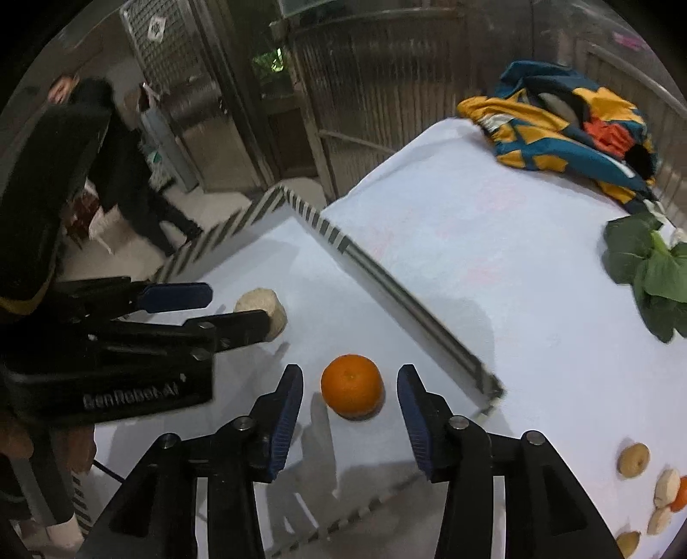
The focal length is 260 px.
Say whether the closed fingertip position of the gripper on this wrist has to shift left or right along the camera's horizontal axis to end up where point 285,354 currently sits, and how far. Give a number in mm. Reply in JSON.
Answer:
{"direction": "left", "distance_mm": 39}

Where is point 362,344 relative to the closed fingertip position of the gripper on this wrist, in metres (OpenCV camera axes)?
(0.009, -0.013, 0.030)

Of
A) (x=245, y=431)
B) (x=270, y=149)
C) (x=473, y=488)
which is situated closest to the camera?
(x=473, y=488)

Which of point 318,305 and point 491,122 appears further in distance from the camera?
point 491,122

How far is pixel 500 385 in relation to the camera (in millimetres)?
99

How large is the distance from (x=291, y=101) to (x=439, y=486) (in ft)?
5.71

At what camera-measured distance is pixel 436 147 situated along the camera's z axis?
11.04 inches

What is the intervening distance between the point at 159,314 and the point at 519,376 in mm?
292

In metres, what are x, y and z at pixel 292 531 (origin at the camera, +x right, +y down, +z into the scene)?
(-0.030, 0.125, 0.106)

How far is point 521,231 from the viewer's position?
185 millimetres

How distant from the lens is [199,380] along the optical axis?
7.6 cm

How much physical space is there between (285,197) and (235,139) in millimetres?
1683

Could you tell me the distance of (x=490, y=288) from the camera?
0.16 m

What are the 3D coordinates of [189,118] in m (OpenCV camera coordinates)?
(-1.167, -1.397, 1.353)

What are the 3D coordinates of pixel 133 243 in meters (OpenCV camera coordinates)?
(-2.036, -0.602, 1.893)

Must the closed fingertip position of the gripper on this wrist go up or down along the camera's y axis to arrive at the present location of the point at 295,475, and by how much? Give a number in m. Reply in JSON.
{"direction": "down", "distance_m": 0.058}

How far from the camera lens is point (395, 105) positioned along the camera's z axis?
535 millimetres

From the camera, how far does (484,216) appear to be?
0.20 meters

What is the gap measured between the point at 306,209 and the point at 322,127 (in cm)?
88.2

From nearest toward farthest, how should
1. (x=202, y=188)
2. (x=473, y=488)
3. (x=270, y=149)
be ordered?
(x=473, y=488)
(x=270, y=149)
(x=202, y=188)

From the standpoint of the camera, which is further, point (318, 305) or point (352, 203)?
point (352, 203)

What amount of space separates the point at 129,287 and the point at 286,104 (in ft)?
5.41

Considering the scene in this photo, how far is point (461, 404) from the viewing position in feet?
0.42

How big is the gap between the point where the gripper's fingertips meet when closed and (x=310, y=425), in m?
0.04

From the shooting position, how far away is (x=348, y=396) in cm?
12.1

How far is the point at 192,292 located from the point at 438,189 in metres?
0.23

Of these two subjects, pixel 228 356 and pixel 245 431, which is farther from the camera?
pixel 228 356
